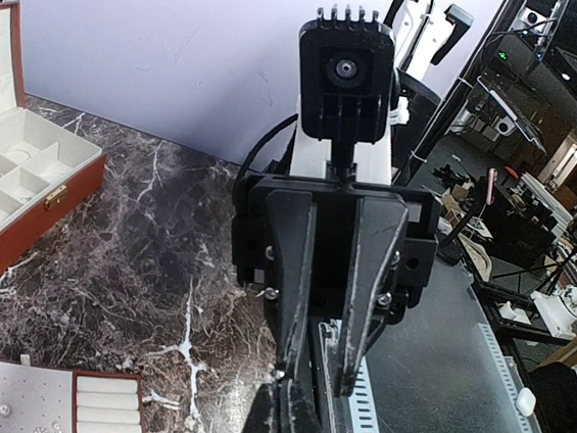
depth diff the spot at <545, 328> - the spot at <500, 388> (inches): 8.5
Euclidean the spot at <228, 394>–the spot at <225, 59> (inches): 22.6
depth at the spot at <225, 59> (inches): 24.6
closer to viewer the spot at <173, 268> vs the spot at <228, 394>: spot at <228, 394>
